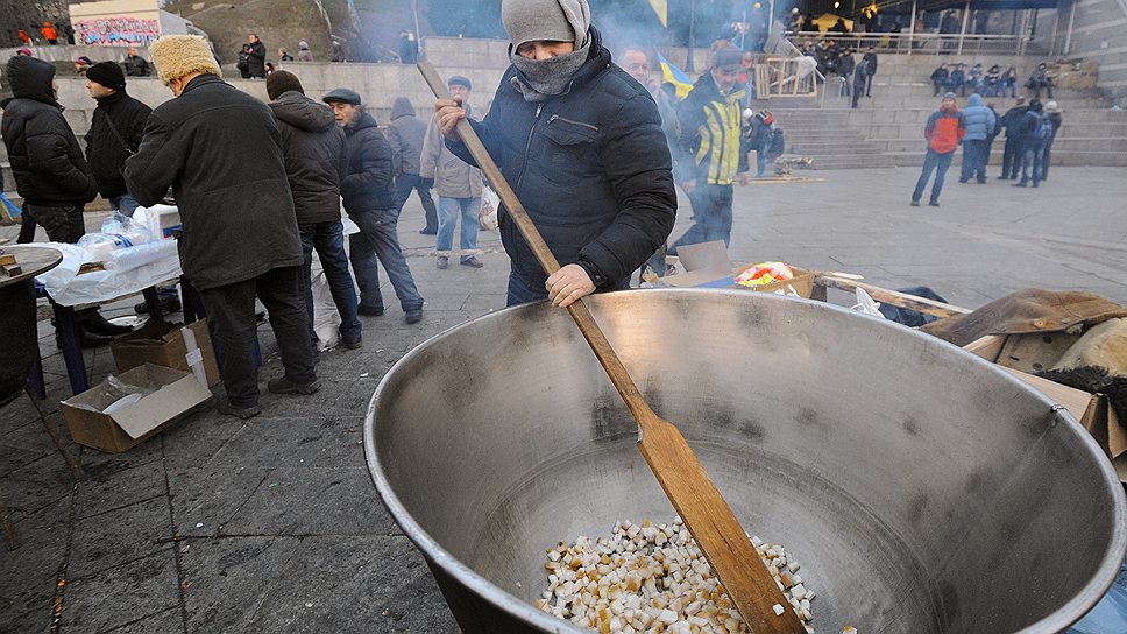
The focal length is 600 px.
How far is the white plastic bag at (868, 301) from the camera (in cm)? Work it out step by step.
Edge pixels: (850, 308), (884, 317)
Real size ~ 21.3 cm
Apparent size = sqrt((884 - 850)**2 + (317 - 308)**2) = 35 px
Depth = focal length * real size / apparent size = 600 * 21.3 / 35 = 365.1 cm
